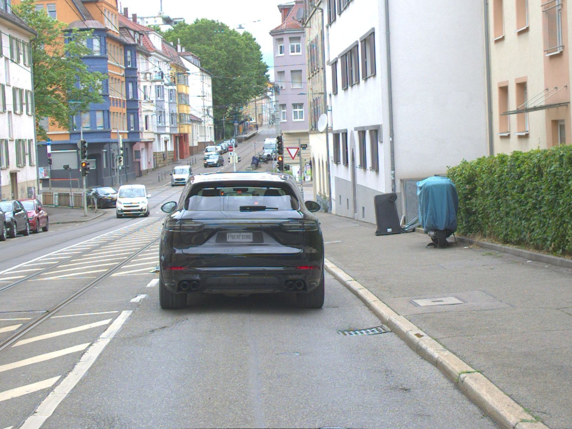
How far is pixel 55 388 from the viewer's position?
9245mm

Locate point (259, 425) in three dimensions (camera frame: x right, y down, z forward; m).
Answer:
(-0.17, 1.31, 7.66)

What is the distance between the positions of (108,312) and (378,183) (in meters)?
25.9

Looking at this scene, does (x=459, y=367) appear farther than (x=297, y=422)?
Yes

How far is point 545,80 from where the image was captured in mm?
29540

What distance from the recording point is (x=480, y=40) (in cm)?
3524

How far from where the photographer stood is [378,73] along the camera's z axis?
38648 millimetres

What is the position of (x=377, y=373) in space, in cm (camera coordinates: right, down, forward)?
(74, 127, 989)

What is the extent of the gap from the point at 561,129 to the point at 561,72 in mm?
1291

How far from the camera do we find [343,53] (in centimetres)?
5111

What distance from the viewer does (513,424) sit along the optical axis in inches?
288

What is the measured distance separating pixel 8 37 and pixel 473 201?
44528mm

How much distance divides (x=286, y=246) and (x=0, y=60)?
165ft

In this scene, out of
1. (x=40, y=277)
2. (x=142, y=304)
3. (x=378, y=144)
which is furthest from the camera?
(x=378, y=144)

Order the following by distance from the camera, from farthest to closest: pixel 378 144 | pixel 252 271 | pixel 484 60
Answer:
pixel 378 144
pixel 484 60
pixel 252 271

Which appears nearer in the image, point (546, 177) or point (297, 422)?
point (297, 422)

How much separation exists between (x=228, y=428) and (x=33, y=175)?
207ft

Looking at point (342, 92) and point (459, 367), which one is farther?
point (342, 92)

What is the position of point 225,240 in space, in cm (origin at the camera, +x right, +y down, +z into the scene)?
(-67, 28, 1353)

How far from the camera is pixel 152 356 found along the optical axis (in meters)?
10.9

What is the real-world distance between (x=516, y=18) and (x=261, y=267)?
809 inches

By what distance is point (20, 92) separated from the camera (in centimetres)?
6620

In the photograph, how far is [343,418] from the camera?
7981 mm
